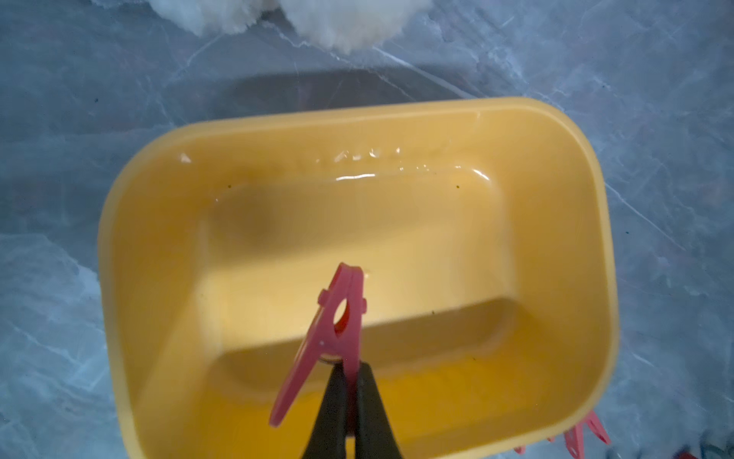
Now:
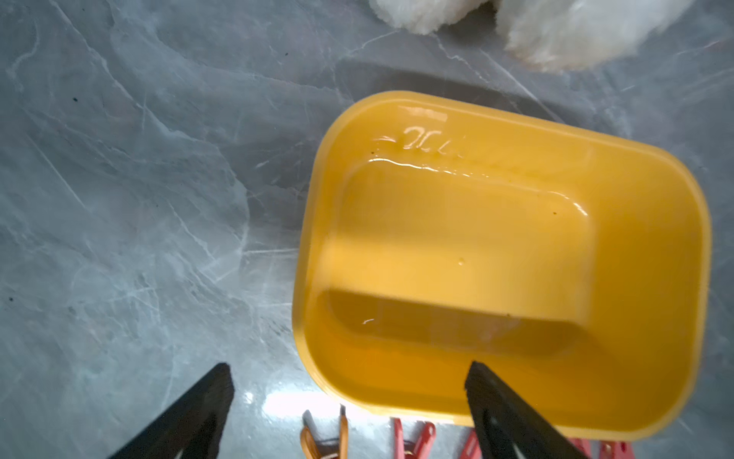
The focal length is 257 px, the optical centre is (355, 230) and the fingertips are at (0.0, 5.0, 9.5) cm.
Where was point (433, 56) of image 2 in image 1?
[276, 49]
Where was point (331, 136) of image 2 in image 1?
[112, 203]
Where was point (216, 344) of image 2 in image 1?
[112, 456]
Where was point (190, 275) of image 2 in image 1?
[58, 391]
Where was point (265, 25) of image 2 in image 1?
[59, 72]
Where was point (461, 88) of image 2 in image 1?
[319, 78]
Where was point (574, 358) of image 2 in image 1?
[512, 335]
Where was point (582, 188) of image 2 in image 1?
[475, 152]
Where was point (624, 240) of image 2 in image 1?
[528, 199]
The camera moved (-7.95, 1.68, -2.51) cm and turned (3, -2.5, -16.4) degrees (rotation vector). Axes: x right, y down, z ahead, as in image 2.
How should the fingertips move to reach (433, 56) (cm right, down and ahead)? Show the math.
Same point in image 1: (276, 49)
Lens distortion: small
With the camera's turn undone = (276, 49) rotated by (-3, 2.5, 16.4) degrees = (340, 57)
Parallax in x = 340 − 433 = -93 px
Pixels from centre = 340 − 355 = -15 px
Depth = (focal length × move right − pixels from centre × move ahead) / parallax = (257 × (-7.95) − (-15) × (-2.51)) / (-93) = (-2043.15 − 37.65) / (-93) = -2080.8 / (-93) = 22.4 cm
Right of the camera ≈ 6.8 cm
Down from the camera ≈ -14.3 cm
Offset = (right, down, depth) − fingertips = (6.8, -14.3, 22.4) − (0.0, 5.0, 9.5) = (6.8, -19.3, 12.9) cm
Would the fingertips close on that exact spot? no
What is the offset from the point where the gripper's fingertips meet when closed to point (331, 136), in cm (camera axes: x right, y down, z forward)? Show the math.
Same point in image 1: (112, 203)
Lens distortion: small
With the camera's turn undone = (112, 203) rotated by (-3, 2.5, 16.4) degrees = (149, 154)
Parallax in x = 149 − 331 = -182 px
Pixels from centre = 149 − 355 = -206 px
Depth = (focal length × move right − pixels from centre × move ahead) / parallax = (257 × (-7.95) − (-206) × (-2.51)) / (-182) = (-2043.15 − 517.06) / (-182) = -2560.21 / (-182) = 14.1 cm
Right of the camera ≈ -1.3 cm
Down from the camera ≈ -4.8 cm
Offset = (right, down, depth) − fingertips = (-1.3, -4.8, 14.1) − (0.0, 5.0, 9.5) = (-1.3, -9.8, 4.6) cm
Would the fingertips close on that exact spot? no
